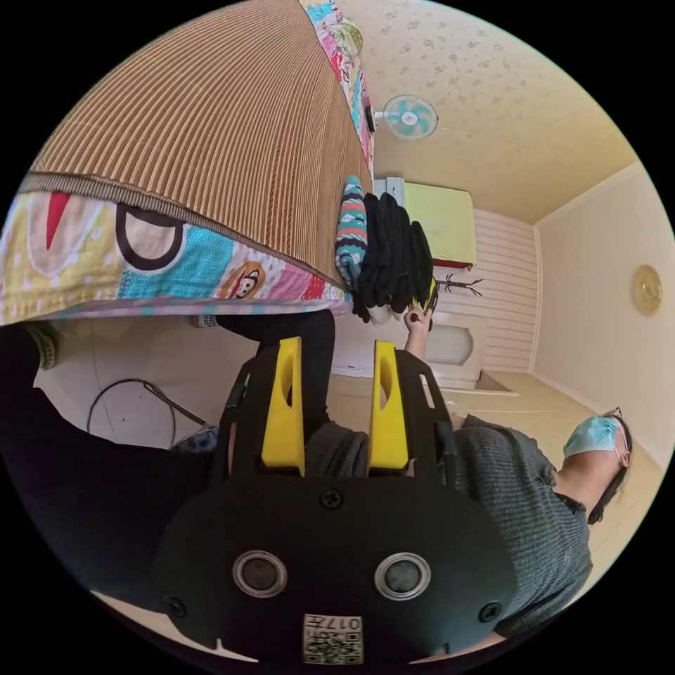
Query: Please compute the straight-line distance between the spot at pixel (408, 233) and the spot at pixel (318, 208).
(A) 322 mm (B) 469 mm (C) 684 mm
Result: A
Query: The spot at pixel (202, 236) further away than the spot at pixel (352, 228)?
(A) Yes (B) No
Result: B
Query: Let me know the depth of the spot at pixel (278, 442).
(A) 17 mm (B) 33 mm (C) 66 mm
Result: C
Query: What's the distance to the spot at pixel (277, 221) from the camera position?
(A) 127 mm (B) 424 mm (C) 775 mm (D) 232 mm
Result: D
